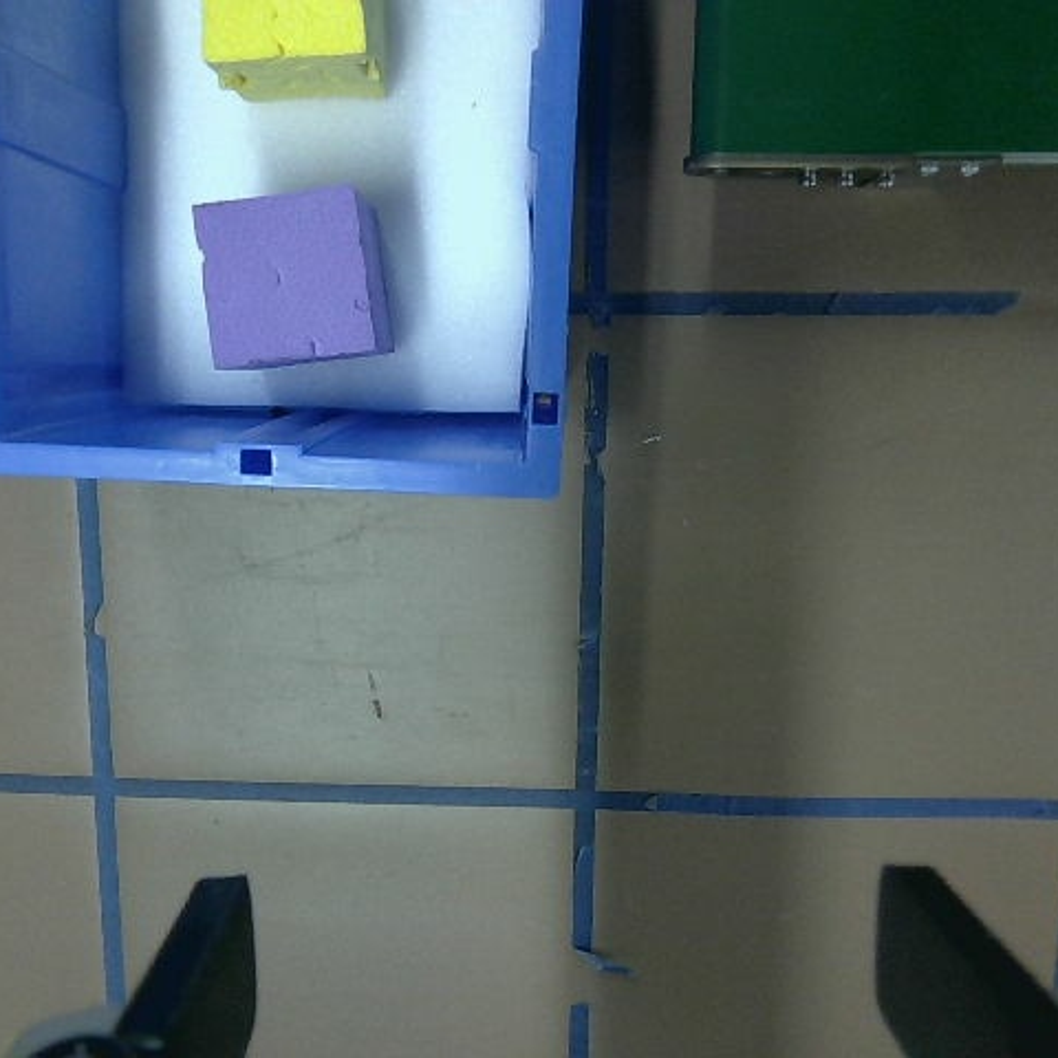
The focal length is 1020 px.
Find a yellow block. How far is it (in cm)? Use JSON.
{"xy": [274, 49], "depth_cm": 36.2}
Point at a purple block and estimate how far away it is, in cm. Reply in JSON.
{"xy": [292, 270], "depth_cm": 38.3}
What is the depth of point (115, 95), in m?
0.415
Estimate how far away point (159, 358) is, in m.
0.436
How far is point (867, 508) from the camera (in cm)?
46.0
